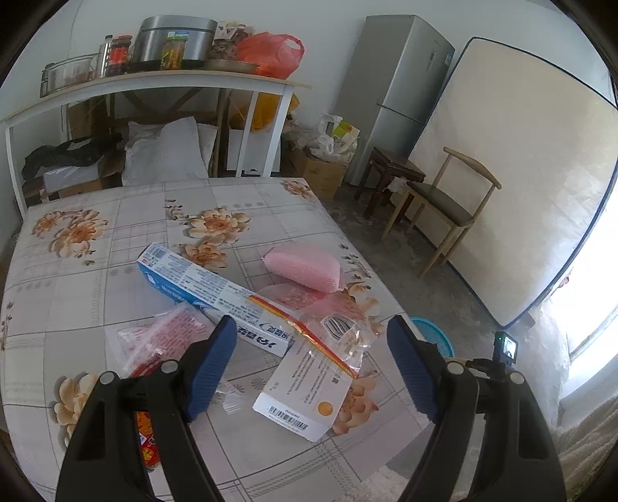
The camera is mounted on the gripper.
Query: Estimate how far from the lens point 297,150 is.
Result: 151.4 centimeters.
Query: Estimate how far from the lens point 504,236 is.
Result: 112.5 centimeters.
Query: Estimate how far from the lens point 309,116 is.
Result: 189.7 centimeters.
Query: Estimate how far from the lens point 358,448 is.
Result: 18.5 centimeters.
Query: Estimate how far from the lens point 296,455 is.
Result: 16.9 centimeters.
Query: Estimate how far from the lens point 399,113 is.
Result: 151.1 centimeters.
